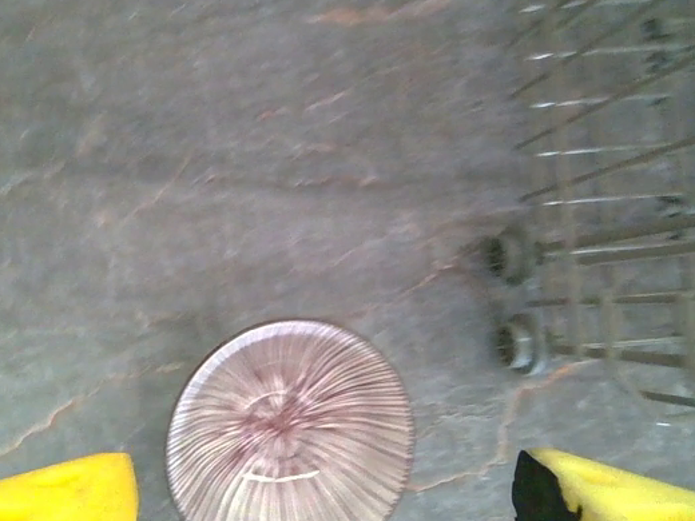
distance from camera to pixel (x=433, y=158) (mm) = 331
camera range to pixel (x=361, y=198) (mm) = 315
pixel (x=527, y=262) depth (from camera) (mm) = 301
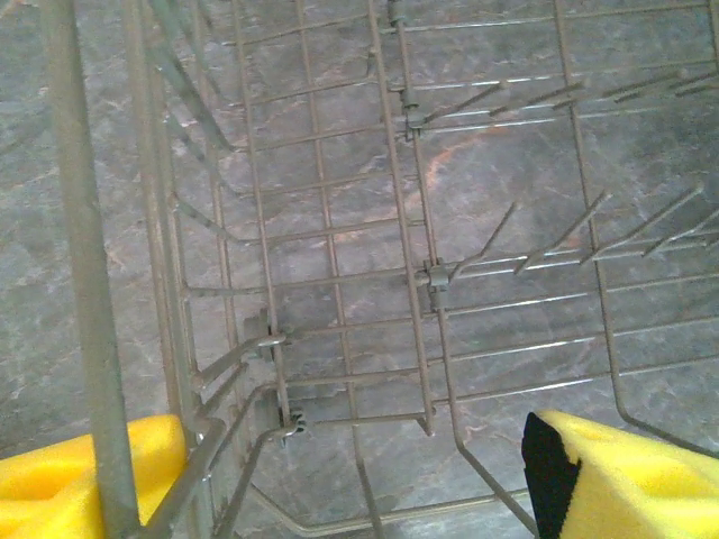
distance from camera to pixel (x=271, y=272) (mm) = 302
camera range to pixel (x=454, y=227) (mm) = 314
pixel (x=482, y=299) depth (from camera) (mm) = 312
